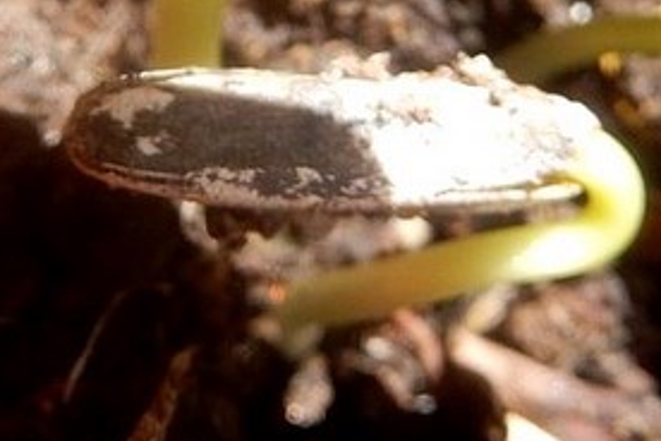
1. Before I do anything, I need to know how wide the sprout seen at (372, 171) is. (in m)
0.005 m
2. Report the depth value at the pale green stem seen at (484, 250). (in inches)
1.7 in
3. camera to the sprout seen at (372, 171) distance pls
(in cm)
3.7 cm
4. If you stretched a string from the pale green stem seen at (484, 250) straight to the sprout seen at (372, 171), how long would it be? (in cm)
0.7 cm
